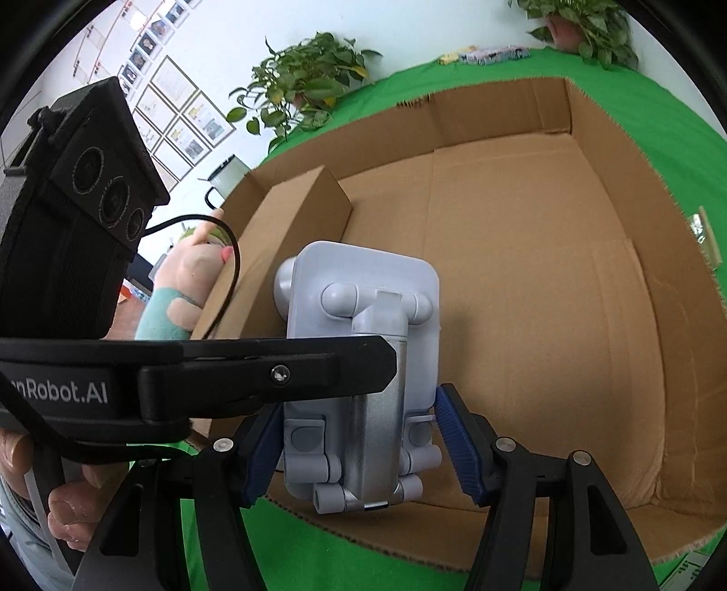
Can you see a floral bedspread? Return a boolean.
false

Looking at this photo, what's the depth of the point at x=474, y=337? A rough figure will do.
17 cm

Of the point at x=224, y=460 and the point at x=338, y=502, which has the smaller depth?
the point at x=224, y=460

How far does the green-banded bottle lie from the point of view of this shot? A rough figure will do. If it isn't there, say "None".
None

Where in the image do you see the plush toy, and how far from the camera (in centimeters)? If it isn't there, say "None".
x=186, y=291, 24 cm

